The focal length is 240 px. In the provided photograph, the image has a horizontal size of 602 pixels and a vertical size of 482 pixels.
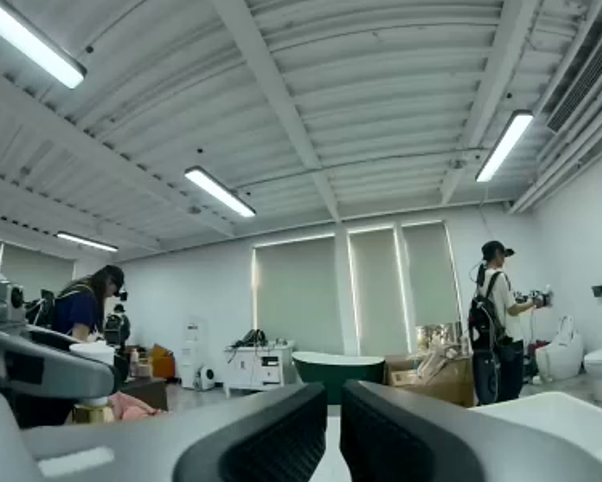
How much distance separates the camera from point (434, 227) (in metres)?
3.78

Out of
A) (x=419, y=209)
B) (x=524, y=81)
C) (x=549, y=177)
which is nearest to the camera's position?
(x=524, y=81)

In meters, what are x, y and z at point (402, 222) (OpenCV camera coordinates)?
(1.744, -0.342, 3.987)

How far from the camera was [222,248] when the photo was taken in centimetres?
490.5

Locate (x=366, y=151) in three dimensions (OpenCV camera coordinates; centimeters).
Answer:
(81.9, -115.6, 296.7)

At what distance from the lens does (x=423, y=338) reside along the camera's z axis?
3268mm

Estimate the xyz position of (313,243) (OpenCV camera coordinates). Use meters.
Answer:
(0.228, 0.040, 4.414)

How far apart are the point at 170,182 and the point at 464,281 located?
186.52 inches

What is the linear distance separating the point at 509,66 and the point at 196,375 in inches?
239.12

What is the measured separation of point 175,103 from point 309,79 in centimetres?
130.1

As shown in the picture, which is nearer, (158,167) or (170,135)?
(170,135)

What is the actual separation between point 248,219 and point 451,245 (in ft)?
12.14

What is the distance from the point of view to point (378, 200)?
4.06m

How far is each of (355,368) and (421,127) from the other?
307.7 centimetres

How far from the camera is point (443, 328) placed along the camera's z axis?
3.20 m

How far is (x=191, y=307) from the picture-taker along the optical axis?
469.4 centimetres

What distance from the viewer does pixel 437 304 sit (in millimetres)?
3366

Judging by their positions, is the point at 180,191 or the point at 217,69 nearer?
the point at 217,69

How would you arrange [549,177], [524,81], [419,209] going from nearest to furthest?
[524,81] < [549,177] < [419,209]

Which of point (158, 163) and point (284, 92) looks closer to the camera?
point (284, 92)

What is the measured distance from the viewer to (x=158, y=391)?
1770 millimetres

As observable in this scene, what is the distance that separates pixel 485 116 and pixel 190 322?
5686 mm

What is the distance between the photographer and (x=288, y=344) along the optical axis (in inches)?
151.04
